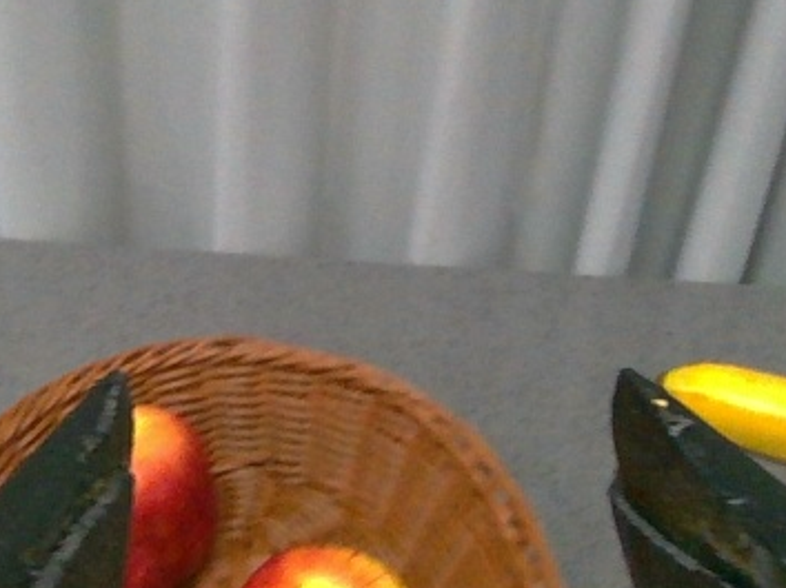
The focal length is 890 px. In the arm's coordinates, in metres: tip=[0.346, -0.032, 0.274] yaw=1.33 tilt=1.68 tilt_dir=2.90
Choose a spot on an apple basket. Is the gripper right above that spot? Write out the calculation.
Apple basket: pixel (298, 365)
Where the gripper would land: below the image
Gap right in the image ≈ 0.014 m
Gap up in the image ≈ 0.262 m
Image right, in the arm's axes = (cos(yaw), sin(yaw)) = (cos(1.33), sin(1.33)) = (0.238, 0.971)
Image up, in the arm's axes = (-sin(yaw), cos(yaw)) = (-0.971, 0.238)
Move = gap right × image right + gap up × image up = 0.014 × (0.238, 0.971) + 0.262 × (-0.971, 0.238) = (-0.251, 0.076) m
Goal = tip + move = (0.346, -0.032) + (-0.251, 0.076) = (0.095, 0.044) m
Length of the move = √((-0.251)² + 0.076²) = 0.262 m
Lined up (within 0.02 m)? 0.262 ≥ 0.02, so no
